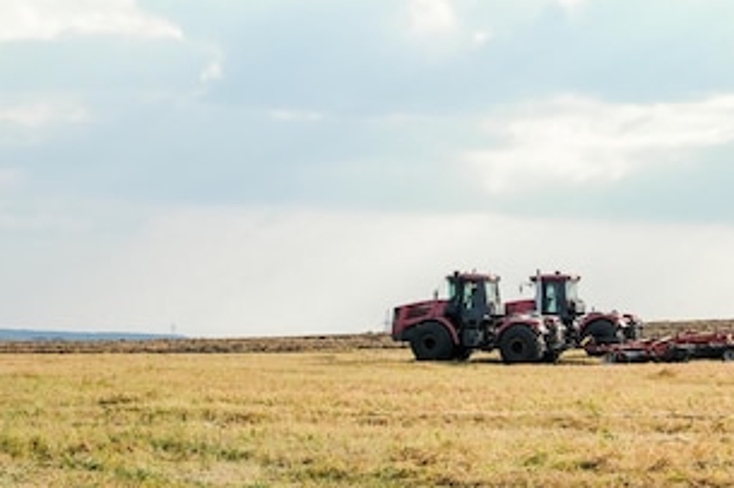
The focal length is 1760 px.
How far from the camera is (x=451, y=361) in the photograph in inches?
2495

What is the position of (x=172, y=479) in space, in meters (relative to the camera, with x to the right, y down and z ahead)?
(-2.88, 3.48, 26.10)

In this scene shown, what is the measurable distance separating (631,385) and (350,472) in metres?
20.6

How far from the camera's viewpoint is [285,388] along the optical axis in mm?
45910

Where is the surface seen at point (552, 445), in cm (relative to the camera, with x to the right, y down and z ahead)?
(303, 330, 2902)

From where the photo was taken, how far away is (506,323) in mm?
62022

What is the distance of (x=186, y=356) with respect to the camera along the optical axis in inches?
3088

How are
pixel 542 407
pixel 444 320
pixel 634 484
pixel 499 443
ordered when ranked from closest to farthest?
pixel 634 484 → pixel 499 443 → pixel 542 407 → pixel 444 320

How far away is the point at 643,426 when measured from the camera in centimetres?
3304

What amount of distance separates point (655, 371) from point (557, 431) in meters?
22.3

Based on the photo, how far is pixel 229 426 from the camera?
33671 mm

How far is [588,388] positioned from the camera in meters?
44.6

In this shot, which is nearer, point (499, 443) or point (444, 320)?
point (499, 443)

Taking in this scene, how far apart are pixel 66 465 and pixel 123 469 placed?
1535 millimetres

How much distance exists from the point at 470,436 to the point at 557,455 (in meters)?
3.86

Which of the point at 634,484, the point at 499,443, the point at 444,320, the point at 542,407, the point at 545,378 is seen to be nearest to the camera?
the point at 634,484

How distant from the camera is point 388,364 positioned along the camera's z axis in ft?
205

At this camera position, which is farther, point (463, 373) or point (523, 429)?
point (463, 373)

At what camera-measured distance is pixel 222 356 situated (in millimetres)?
78788

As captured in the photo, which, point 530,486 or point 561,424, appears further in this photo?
point 561,424

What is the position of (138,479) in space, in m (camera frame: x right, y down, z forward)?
(-3.39, 3.50, 26.22)

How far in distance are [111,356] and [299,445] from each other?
50674mm

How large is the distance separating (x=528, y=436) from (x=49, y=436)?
28.1ft
